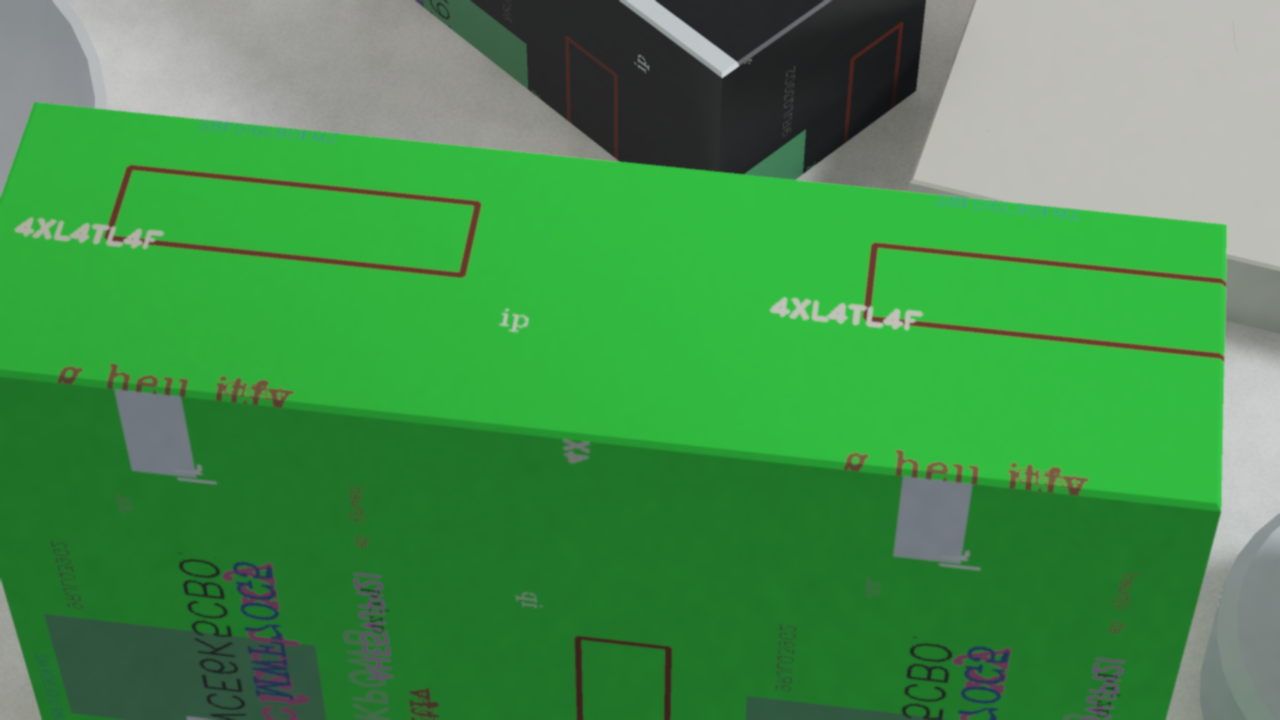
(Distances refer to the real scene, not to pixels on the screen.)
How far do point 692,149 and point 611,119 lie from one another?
0.034 metres

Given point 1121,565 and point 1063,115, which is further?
point 1063,115

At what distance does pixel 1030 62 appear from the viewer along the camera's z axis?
0.823 metres

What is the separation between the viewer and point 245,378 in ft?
1.471

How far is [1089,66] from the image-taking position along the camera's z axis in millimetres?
822

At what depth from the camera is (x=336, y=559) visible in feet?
1.561

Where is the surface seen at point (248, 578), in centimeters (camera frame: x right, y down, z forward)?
(-6.3, 3.5, 48.4)

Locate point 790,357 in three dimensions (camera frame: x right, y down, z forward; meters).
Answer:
(0.023, 0.000, 0.451)

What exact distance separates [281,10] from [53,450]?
42.4 cm

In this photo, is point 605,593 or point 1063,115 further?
point 1063,115

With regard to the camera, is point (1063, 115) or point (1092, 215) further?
point (1063, 115)

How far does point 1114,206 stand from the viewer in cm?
79.1

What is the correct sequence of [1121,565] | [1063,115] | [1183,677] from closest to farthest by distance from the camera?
[1121,565] → [1183,677] → [1063,115]

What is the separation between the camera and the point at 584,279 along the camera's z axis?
46.0 cm

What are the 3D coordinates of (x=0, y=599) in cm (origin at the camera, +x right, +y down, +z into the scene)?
(-15.8, 5.9, 74.5)

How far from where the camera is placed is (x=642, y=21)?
78.1cm

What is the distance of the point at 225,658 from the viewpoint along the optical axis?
19.84 inches

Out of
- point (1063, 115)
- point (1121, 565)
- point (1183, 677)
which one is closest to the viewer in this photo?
point (1121, 565)

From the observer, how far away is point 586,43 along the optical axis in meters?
0.810

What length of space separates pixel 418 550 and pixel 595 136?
37.7 cm

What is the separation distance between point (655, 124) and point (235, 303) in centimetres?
36.0

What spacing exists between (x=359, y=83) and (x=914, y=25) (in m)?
0.157
